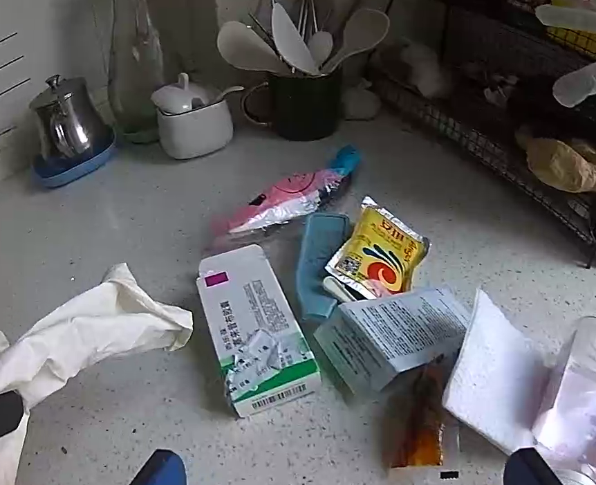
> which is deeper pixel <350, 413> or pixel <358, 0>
Pixel <358, 0>
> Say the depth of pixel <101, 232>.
0.397 m
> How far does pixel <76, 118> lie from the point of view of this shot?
0.458 m
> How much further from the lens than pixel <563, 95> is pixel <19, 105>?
0.239 m
